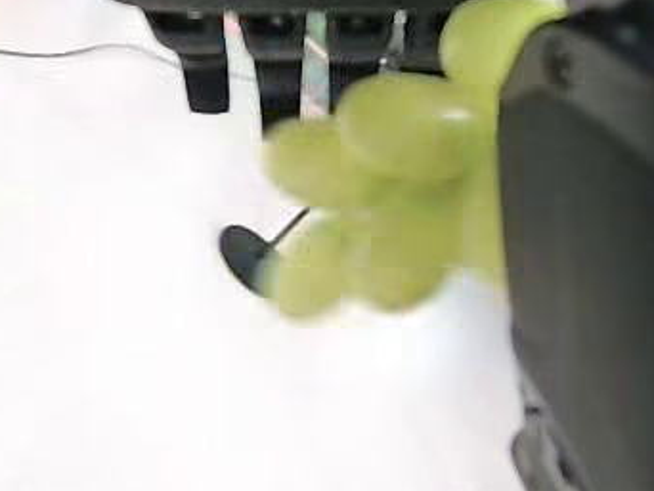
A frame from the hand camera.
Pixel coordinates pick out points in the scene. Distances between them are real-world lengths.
What's the spatial distance between the point at 450,104 and the point at 503,106? A rough figure will do.
Answer:
5 centimeters
Give the 3D distance separating the point at 595,490 and the point at 517,58. A rough figure will do.
Answer:
5 centimeters
What's the distance between the point at 396,41 and the point at 561,463? A rough figure will do.
Answer:
8 centimeters
Is distance camera to the point at 517,58 smaller than 15 centimeters? True or false?
Answer:
true
nearer the camera? the point at 503,106 or the point at 396,41
Answer:
the point at 503,106
Which one's further back, the point at 595,490 or the point at 484,272?
Answer:
the point at 484,272
What depth does the camera see the point at 450,104 at? A rough figure will do.
Answer:
12 centimeters
